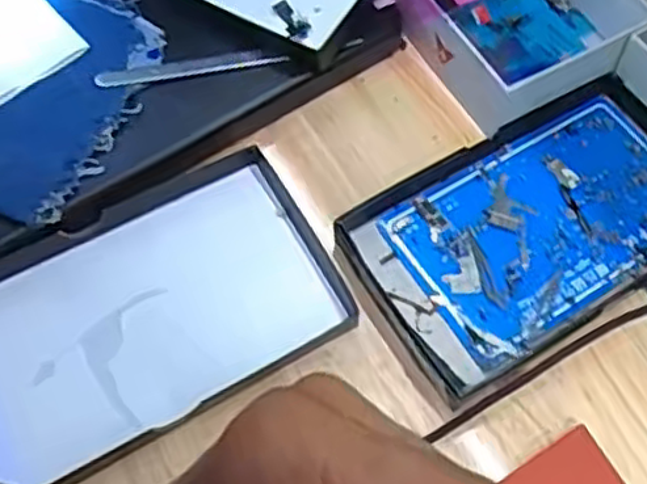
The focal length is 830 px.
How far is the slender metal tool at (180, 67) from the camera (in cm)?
41.3
